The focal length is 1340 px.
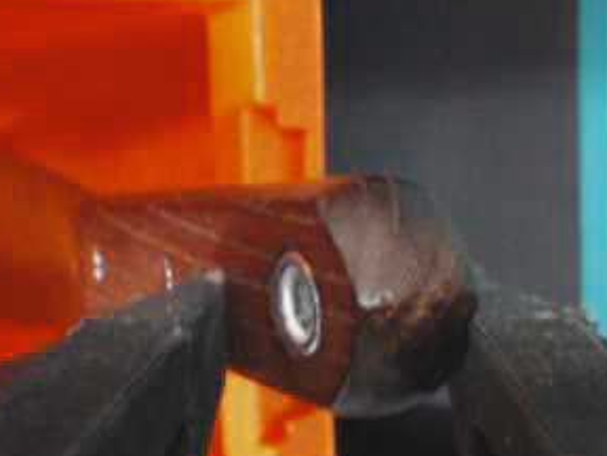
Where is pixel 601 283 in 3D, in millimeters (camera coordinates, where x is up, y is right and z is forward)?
(-14, 77, 343)

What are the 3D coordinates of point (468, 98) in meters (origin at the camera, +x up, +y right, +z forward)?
(0.036, 0.046, 0.371)

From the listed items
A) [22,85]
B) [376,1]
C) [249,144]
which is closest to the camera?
[249,144]

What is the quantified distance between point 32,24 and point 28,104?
80 mm

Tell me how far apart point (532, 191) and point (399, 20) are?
6.7 centimetres

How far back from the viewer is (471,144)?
1.220 ft

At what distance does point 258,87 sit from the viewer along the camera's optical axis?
20.4cm

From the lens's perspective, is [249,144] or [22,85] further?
[22,85]

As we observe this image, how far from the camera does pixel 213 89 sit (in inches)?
8.47

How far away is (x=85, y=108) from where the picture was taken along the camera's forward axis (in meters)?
0.29

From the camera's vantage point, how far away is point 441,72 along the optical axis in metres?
0.38

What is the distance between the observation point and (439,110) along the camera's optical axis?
0.38 m

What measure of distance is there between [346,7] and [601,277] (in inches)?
4.61

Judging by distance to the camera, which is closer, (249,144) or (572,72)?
(249,144)

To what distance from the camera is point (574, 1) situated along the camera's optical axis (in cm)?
34.5

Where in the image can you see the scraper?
(342, 271)

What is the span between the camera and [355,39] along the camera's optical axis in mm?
400
